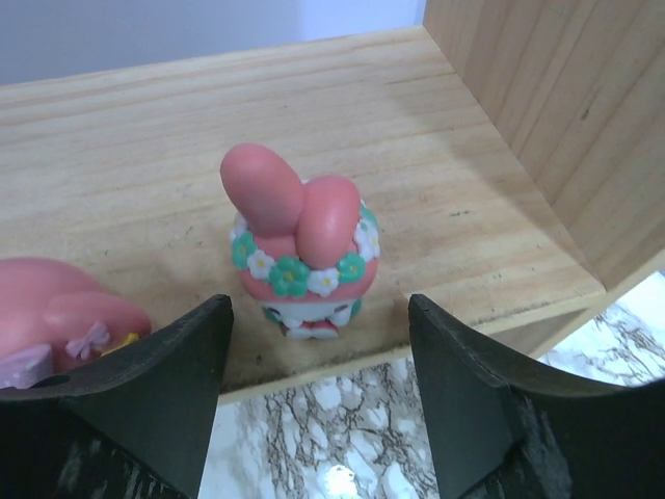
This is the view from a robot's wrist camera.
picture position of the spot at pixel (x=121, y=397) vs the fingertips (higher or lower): Lower
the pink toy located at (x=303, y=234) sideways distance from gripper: Left by 0.002m
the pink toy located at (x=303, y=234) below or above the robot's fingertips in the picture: Above
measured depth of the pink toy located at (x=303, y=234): 0.102m
